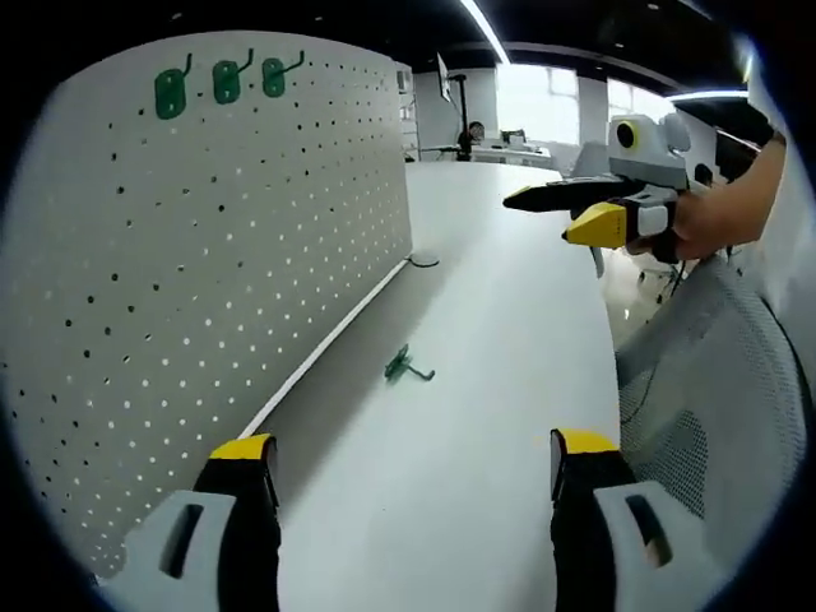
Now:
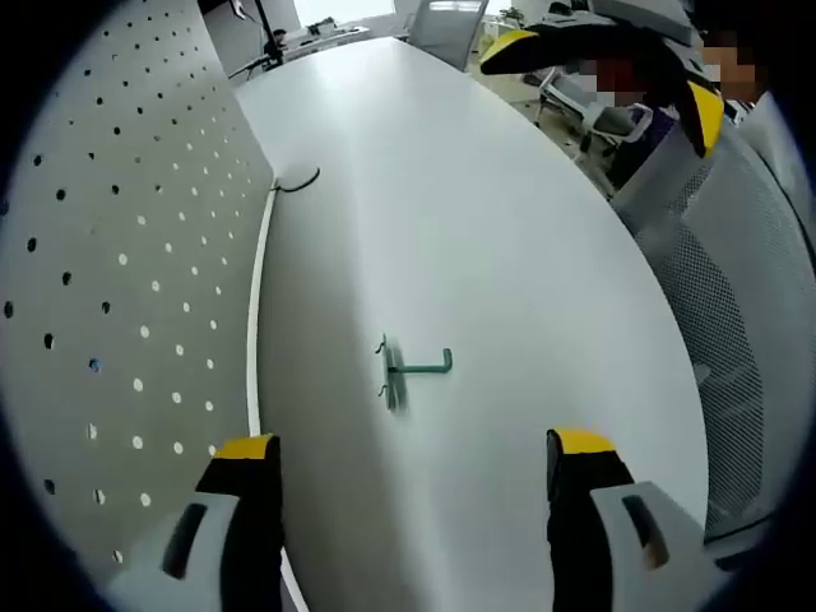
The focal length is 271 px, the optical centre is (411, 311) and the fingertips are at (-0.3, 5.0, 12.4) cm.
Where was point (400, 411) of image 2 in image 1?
[391, 382]
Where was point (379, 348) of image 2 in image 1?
[402, 349]
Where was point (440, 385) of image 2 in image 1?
[418, 383]
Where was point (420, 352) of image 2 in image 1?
[420, 365]
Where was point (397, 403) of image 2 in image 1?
[392, 378]
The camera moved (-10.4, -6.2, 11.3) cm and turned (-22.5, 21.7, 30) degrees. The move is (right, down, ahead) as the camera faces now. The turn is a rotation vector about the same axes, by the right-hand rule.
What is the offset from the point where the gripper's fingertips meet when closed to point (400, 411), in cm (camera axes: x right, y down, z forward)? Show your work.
In image 1: (391, 382)
Lens distortion: small
With the camera's turn undone = (391, 382) rotated by (22.5, -21.7, -30) degrees = (299, 307)
Disparity in y = 307 - 411 = -104 px
Pixels from centre = 307 - 311 = -4 px
Depth = (focal length · move down - pixels from centre · move ahead) / disparity = (271 · (-6.2) - (-4) · 11.3) / (-104) = (-1680.2 - (-45.2)) / (-104) = -1635 / (-104) = 15.7 cm
Right of the camera ≈ -0.6 cm
Down from the camera ≈ 6.1 cm
Offset = (right, down, depth) - fingertips = (-0.6, 6.1, 15.7) - (-0.3, 5.0, 12.4) = (-0.3, 1.1, 3.3) cm
Would closing now pinch that exact spot? no
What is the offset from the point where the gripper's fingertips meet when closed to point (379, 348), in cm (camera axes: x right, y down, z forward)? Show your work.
In image 1: (402, 349)
Lens distortion: small
With the camera's turn undone = (402, 349) rotated by (22.5, -21.7, -30) degrees = (289, 272)
Disparity in x = 289 - 379 = -90 px
Pixels from centre = 289 - 411 = -122 px
Depth = (focal length · move right - pixels from centre · move ahead) / disparity = (271 · (-10.4) - (-122) · 11.3) / (-90) = (-2818.4 - (-1378.6)) / (-90) = -1439.8 / (-90) = 16.0 cm
Right of the camera = (x - centre x) · depth / focal length = (379 - 411) · 16.0 / 271 = -1.9 cm
Down from the camera = (y - centre y) · depth / focal length = (348 - 311) · 16.0 / 271 = 2.2 cm
Offset = (right, down, depth) - fingertips = (-1.9, 2.2, 16.0) - (-0.3, 5.0, 12.4) = (-1.6, -2.8, 3.6) cm
Would closing now pinch that exact spot? no
